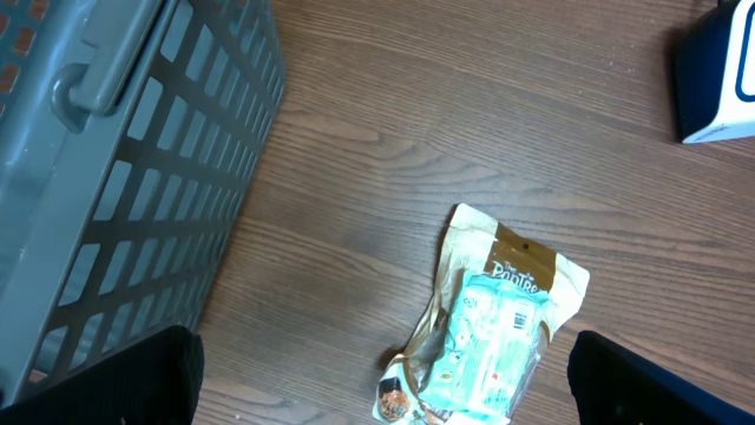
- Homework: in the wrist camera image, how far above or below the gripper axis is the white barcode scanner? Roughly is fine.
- 5 cm up.
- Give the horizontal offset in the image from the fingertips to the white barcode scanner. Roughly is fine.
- 30 cm right.
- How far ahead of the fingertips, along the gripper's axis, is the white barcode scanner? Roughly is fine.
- About 30 cm.
